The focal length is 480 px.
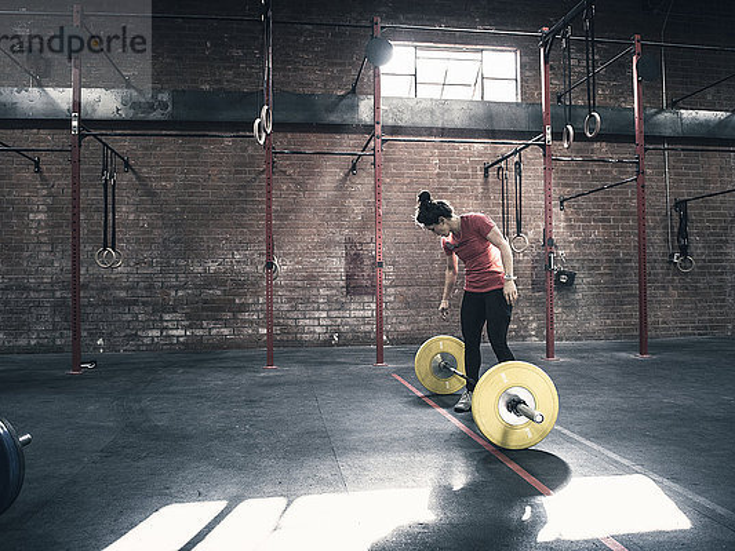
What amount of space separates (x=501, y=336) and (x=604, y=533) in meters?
1.46

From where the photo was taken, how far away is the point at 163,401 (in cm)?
394

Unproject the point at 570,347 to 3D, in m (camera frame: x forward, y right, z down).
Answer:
(6.93, 2.87, 1.03)

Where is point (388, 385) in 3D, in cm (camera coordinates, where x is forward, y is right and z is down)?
(455, 19, 103)

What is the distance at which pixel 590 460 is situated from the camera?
257cm

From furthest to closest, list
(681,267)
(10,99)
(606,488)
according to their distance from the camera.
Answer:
(681,267), (10,99), (606,488)

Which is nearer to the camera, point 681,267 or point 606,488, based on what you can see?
point 606,488

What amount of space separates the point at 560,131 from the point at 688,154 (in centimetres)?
221

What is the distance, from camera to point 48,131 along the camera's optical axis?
6.74 metres

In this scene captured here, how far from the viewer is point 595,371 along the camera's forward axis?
16.8 feet

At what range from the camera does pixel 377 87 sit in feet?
19.0

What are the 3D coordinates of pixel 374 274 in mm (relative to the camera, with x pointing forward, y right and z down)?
(7160, 99, -11)

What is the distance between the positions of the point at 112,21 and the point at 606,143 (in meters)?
7.77

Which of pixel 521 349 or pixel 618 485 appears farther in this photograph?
pixel 521 349

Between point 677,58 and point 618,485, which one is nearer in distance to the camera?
point 618,485

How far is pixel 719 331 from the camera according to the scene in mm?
7926

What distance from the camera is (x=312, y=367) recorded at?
5519 mm

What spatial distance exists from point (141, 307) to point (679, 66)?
9.23 metres

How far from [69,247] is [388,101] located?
16.4 ft

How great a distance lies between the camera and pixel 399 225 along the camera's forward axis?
23.7ft

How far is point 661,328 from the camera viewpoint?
7.79m

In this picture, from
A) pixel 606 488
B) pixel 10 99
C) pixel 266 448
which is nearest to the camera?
pixel 606 488

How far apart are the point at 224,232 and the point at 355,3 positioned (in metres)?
4.05
